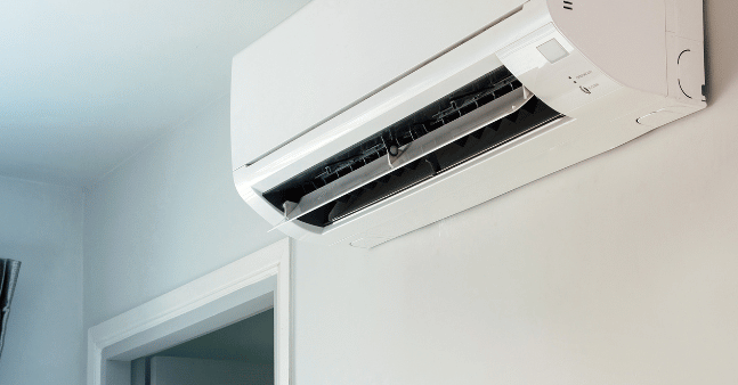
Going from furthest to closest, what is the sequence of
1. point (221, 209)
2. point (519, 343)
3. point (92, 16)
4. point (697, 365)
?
point (221, 209) → point (92, 16) → point (519, 343) → point (697, 365)

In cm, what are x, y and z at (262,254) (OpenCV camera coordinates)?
(-24, 14, 253)

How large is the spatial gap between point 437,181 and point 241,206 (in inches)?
36.1

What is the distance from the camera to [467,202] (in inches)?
74.2

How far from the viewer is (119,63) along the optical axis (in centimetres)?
254

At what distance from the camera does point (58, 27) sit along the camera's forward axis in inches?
92.5

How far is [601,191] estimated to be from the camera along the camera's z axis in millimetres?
1694

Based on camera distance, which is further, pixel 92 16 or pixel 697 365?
pixel 92 16

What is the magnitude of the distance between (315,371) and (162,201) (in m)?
0.88

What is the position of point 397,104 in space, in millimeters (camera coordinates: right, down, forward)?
(42, -133, 1704)

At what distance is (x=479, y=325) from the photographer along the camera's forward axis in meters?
1.88

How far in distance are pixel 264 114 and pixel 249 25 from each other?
18.0 inches

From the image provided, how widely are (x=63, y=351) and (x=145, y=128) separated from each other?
0.79 meters

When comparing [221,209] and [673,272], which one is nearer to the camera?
[673,272]

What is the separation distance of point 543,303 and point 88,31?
1182 mm

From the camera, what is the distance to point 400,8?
5.57 feet

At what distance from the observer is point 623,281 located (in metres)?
1.64

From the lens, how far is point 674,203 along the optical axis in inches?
62.3

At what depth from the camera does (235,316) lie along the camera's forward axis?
275 cm

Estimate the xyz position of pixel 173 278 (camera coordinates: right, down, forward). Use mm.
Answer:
(-504, 223, 2887)

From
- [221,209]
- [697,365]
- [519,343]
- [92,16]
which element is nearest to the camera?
[697,365]

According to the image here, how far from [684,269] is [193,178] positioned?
1.57 m

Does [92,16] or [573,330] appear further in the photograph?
[92,16]
